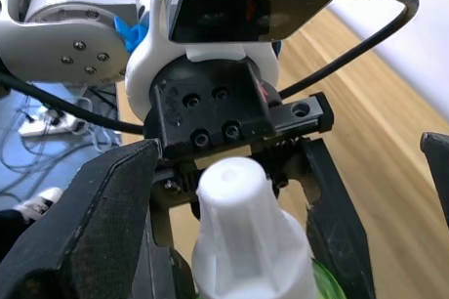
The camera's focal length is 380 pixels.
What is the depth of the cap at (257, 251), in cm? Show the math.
Real span ~ 2.9 cm
Edges: (193, 251), (309, 251)
Span in pixels = 309 - 193 = 116 px
Depth = focal length * real span / span in pixels = 380 * 2.9 / 116 = 9.5 cm
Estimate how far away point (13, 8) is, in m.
0.185
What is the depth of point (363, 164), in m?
0.348
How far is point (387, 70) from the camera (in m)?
0.426
